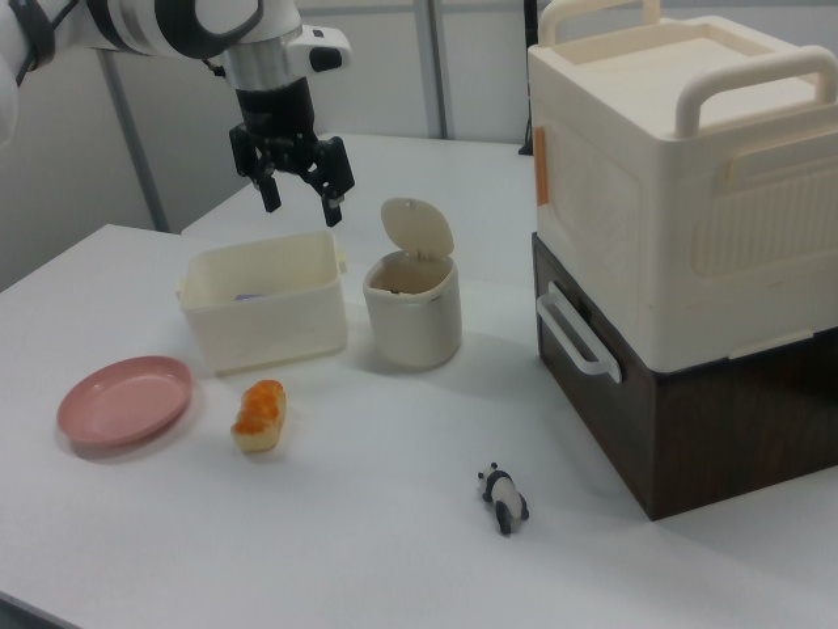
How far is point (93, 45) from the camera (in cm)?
73.6
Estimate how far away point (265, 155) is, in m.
0.872
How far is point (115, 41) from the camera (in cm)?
72.1
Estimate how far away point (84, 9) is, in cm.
70.9
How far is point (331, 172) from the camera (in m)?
0.843
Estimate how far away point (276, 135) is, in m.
0.826
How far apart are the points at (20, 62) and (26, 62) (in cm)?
0.7
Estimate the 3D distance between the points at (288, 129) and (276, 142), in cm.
4.2
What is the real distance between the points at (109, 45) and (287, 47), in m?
0.163
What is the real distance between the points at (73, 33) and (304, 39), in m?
0.210
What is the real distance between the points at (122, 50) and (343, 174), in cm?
24.9
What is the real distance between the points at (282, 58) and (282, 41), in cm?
1.6
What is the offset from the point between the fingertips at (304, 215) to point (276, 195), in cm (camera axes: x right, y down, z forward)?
-3.5, -2.5, 1.7
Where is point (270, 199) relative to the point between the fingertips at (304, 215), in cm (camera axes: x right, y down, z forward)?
-4.1, -2.0, 0.8
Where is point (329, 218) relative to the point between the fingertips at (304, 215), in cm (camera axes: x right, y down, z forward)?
3.3, 0.8, -3.8
